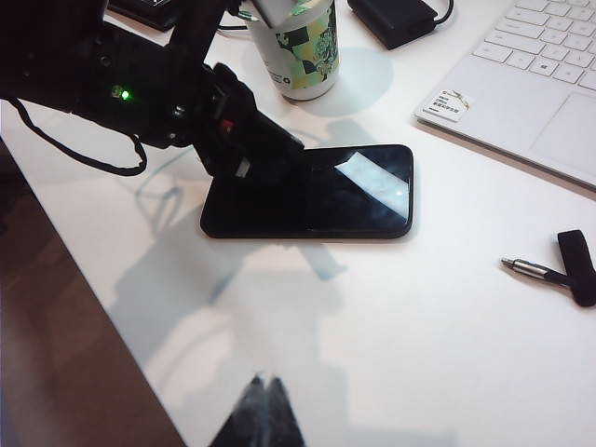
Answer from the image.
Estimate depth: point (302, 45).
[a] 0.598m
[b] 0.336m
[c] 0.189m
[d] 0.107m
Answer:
b
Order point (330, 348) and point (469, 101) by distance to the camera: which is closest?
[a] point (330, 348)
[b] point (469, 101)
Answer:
a
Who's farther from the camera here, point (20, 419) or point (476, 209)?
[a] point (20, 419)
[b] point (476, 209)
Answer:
a
